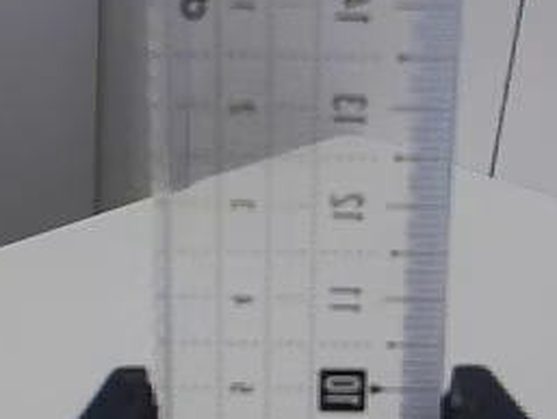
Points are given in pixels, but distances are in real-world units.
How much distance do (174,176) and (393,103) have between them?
0.024 m

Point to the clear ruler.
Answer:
[304, 174]

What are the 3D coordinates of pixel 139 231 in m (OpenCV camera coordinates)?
(-0.110, 0.017, 0.847)

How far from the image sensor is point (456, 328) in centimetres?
72.3

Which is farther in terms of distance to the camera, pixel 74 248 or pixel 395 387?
pixel 74 248

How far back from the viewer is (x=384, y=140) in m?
0.107

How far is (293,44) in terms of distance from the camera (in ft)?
0.340

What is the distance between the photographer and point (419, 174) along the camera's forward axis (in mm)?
108

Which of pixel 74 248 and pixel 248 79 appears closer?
pixel 248 79

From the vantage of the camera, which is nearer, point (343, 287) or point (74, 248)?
point (343, 287)

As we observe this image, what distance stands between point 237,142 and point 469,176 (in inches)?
35.96

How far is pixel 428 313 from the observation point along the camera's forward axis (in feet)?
0.366

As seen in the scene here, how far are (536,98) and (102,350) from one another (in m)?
0.465

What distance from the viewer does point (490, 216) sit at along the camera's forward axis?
0.916 m

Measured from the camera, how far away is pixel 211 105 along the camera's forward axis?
106 millimetres

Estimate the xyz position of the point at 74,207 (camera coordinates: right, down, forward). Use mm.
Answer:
(-255, -3, 1337)

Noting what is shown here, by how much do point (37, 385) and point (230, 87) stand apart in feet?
1.824

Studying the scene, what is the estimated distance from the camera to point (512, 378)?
26.26 inches
